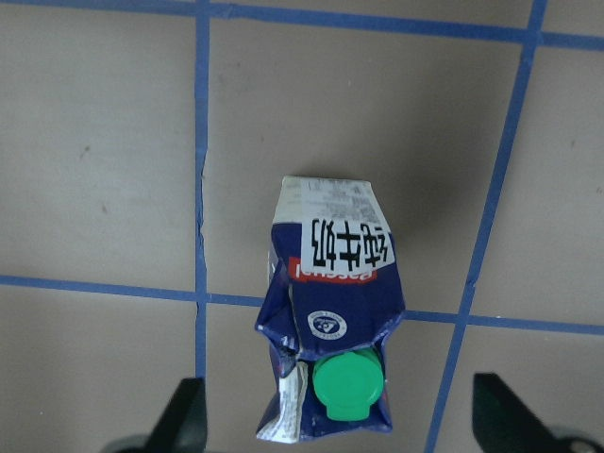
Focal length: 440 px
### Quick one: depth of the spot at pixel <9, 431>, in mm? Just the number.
469

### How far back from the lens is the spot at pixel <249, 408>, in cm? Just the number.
44.4

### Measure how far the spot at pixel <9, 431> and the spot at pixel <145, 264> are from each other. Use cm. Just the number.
26.9

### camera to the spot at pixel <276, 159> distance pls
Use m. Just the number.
0.352

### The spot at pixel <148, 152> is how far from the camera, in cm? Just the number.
35.4

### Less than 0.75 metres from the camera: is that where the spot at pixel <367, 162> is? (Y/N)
Y.

